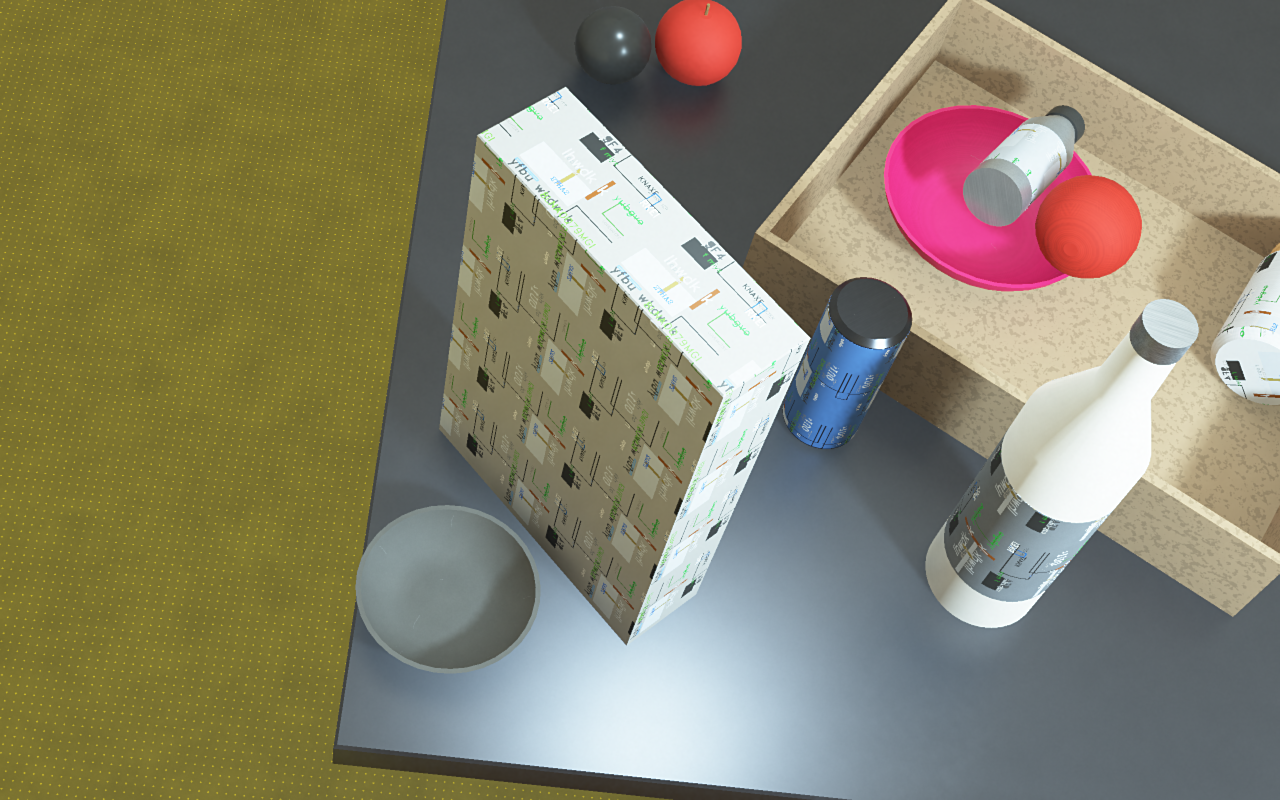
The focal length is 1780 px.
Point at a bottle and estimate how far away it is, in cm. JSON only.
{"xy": [1055, 476], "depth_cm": 98.9}
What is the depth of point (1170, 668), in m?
1.15
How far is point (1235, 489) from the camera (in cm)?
122.9
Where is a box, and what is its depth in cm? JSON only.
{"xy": [607, 362], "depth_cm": 91.9}
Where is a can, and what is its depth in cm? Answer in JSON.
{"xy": [846, 362], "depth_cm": 110.3}
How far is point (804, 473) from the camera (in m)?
1.18
